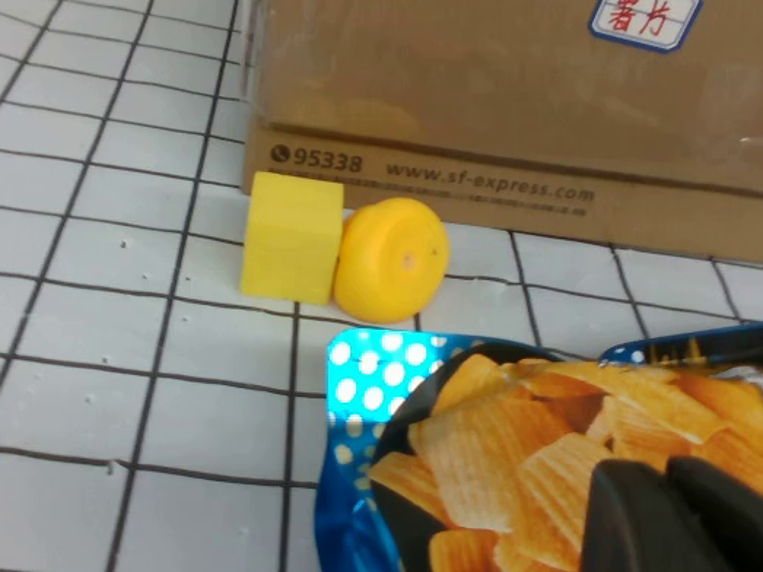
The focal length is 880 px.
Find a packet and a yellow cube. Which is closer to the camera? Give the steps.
Packet: at (469, 441), depth ≈ 24.3 cm
Yellow cube: at (296, 215), depth ≈ 33.4 cm
Depths: 24.3 < 33.4
Closer: packet
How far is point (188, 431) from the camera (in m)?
0.29
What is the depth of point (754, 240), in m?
0.41
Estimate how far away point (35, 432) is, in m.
0.28
